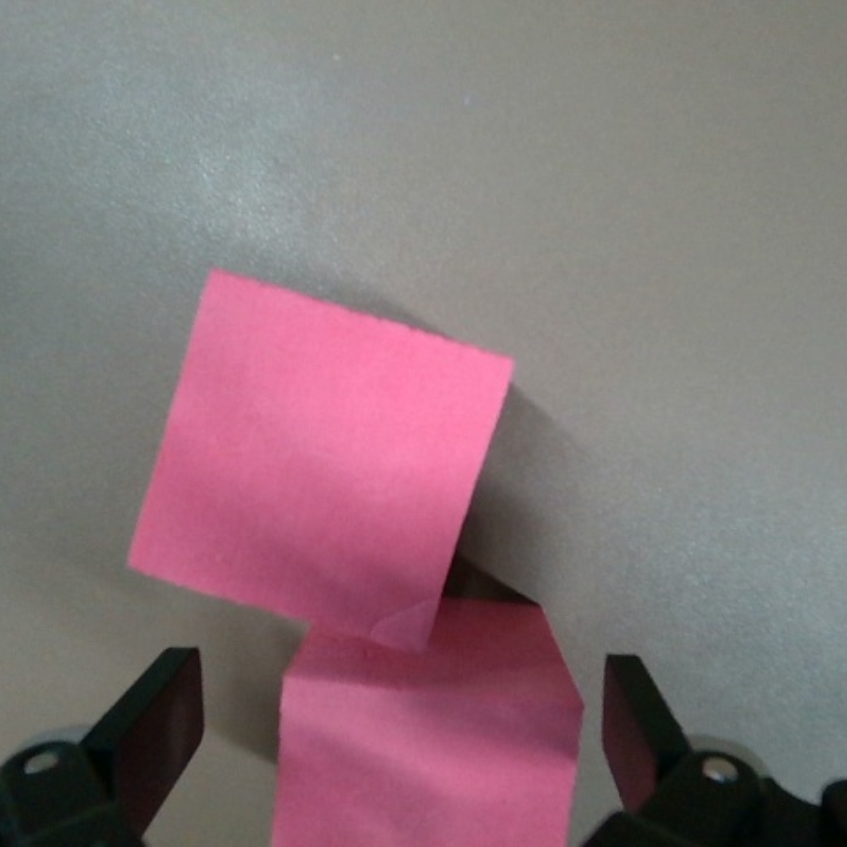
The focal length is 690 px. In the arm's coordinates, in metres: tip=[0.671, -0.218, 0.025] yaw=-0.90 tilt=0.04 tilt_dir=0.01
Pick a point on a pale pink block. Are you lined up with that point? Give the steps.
Pale pink block: at (329, 427)
Spot straight below the gripper: (403, 689)
Error right in the image ≈ -0.011 m
Error up in the image ≈ 0.065 m
Image right, in the arm's axes = (cos(yaw), sin(yaw)) = (cos(-0.90), sin(-0.90)) = (0.622, -0.783)
Image up, in the arm's axes = (-sin(yaw), cos(yaw)) = (0.783, 0.622)
Move = error right × image right + error up × image up = -0.011 × (0.622, -0.783) + 0.065 × (0.783, 0.622) = (0.044, 0.049) m
New position = tip + move = (0.671, -0.218) + (0.044, 0.049) = (0.715, -0.169) m
Length of the move = √(0.044² + 0.049²) = 0.066 m
Lined up (within 0.02 m)? 0.066 ≥ 0.02, so no
